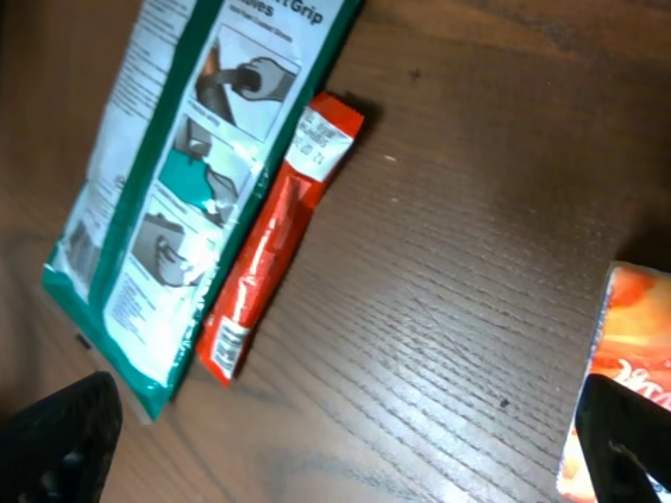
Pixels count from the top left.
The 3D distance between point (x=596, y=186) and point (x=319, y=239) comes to 115 millimetres.
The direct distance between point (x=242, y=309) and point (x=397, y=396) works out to 85 millimetres.
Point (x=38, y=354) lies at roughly 352 millimetres from the camera.
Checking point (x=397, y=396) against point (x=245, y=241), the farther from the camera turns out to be point (x=245, y=241).
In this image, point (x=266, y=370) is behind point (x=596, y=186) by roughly 80 millimetres.
